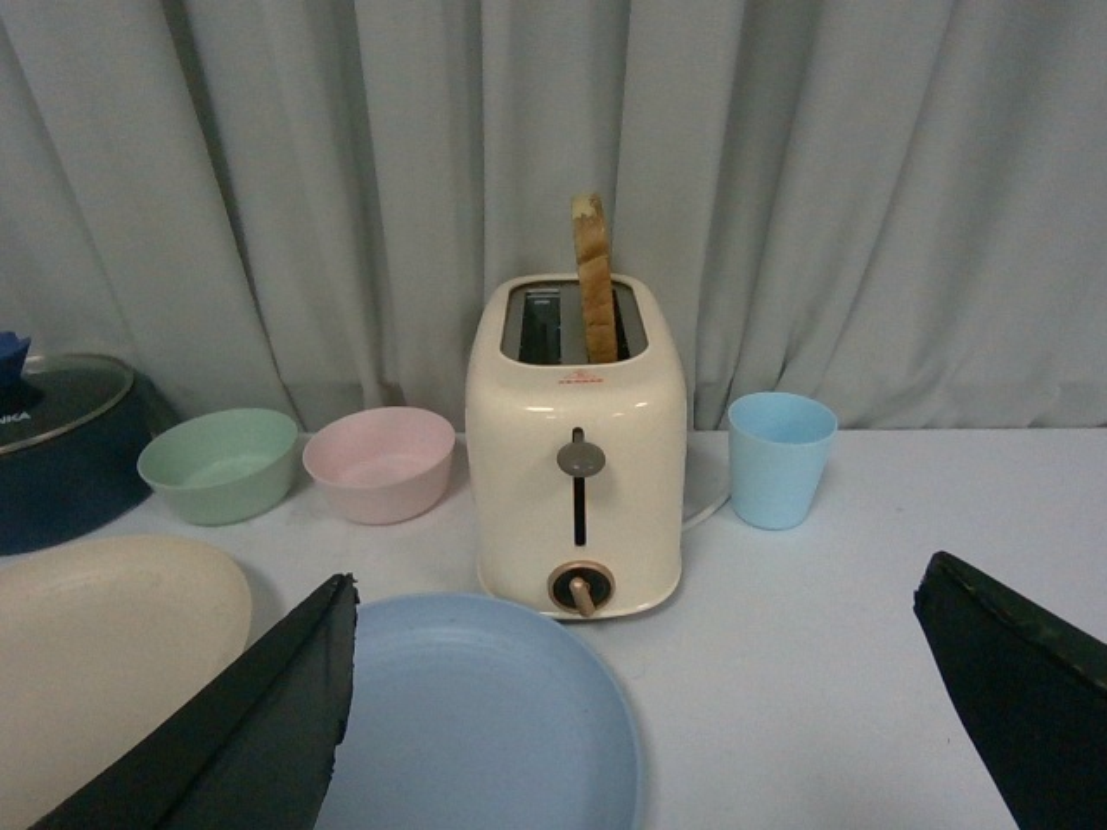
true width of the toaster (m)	0.120
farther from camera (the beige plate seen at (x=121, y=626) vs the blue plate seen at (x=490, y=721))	beige plate
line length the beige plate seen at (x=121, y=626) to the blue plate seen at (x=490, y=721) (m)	0.245
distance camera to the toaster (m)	0.346
